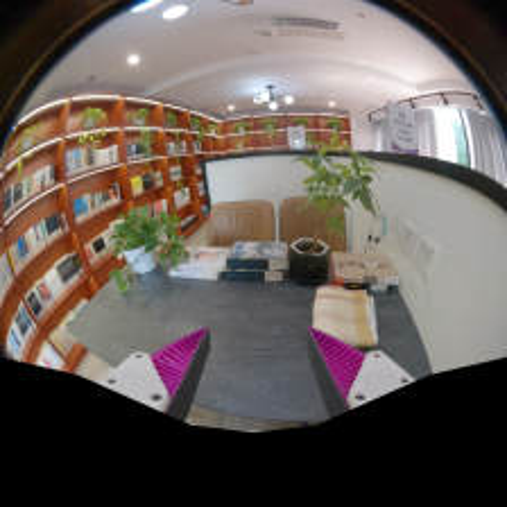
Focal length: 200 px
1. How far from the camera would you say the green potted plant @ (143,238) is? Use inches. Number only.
28.5
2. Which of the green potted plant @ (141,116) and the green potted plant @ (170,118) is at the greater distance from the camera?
green potted plant @ (170,118)
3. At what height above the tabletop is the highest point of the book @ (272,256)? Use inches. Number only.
3.2
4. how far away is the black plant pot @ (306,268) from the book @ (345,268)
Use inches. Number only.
5.6
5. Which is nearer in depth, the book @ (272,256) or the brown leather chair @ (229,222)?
book
